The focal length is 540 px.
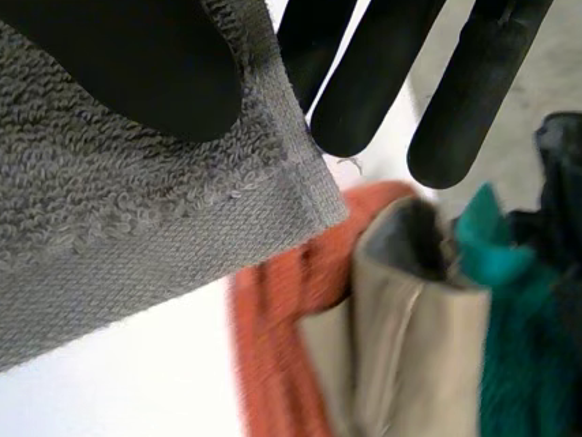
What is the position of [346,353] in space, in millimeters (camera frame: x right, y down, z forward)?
(22, 53, 218)

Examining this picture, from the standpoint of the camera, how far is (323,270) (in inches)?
9.10

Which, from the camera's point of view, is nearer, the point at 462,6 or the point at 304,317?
the point at 304,317

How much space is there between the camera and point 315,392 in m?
0.232

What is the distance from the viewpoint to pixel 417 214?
33.4cm

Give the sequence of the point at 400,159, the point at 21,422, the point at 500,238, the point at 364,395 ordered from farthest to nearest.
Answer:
the point at 400,159 > the point at 500,238 > the point at 364,395 > the point at 21,422

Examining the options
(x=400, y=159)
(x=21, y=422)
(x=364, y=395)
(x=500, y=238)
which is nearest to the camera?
(x=21, y=422)

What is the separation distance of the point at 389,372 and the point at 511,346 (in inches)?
1.86

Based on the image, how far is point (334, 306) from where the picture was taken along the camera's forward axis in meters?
0.230

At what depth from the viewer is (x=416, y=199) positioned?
1.134ft

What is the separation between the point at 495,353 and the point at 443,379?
0.029m

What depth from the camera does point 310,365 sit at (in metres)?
0.231

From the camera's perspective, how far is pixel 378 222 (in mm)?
285

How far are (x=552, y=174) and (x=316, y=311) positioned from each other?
0.425ft

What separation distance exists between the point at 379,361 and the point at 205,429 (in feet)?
0.271

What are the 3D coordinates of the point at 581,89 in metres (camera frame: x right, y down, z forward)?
(0.281, -0.126, 0.517)

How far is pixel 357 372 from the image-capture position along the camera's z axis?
0.688 ft

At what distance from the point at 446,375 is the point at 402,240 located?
0.391ft

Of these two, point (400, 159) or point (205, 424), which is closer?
point (205, 424)

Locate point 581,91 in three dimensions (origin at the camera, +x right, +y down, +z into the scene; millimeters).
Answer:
(282, -123, 518)

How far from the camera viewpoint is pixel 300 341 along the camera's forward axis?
0.234 m

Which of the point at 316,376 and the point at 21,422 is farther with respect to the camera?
the point at 316,376

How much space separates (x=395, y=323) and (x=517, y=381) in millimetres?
50
